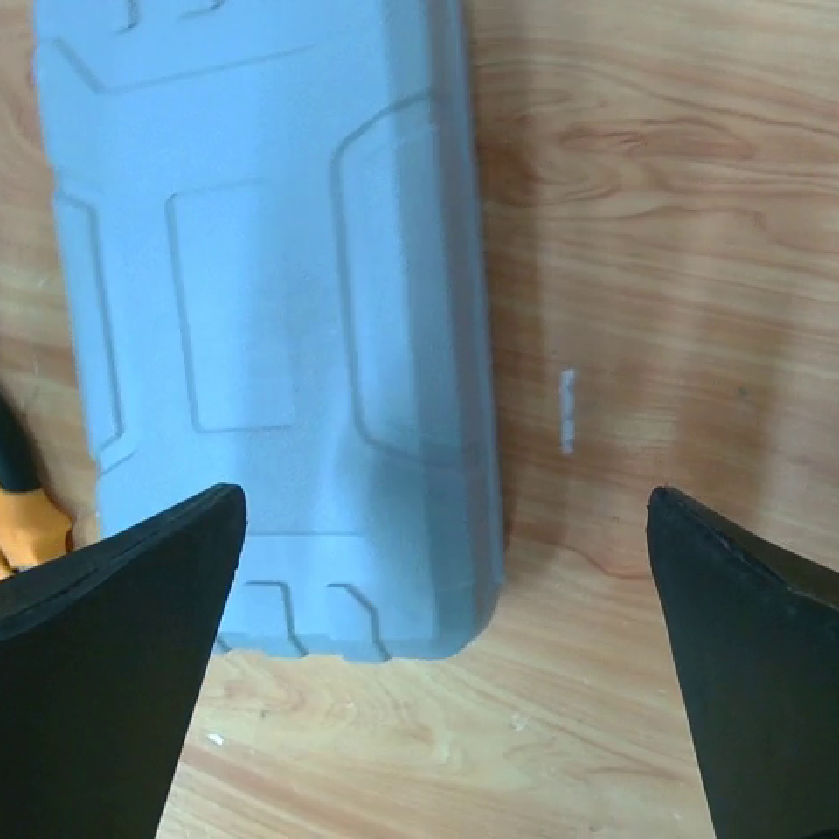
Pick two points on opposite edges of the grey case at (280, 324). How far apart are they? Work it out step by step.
Real size ≈ 12.1 cm
Endpoints: (75, 342), (487, 307)
Size in the image = √((487 − 75)² + (342 − 307)²) = 413 px
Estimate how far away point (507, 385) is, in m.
0.21
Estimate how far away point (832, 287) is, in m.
0.18
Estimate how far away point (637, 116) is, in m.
0.19
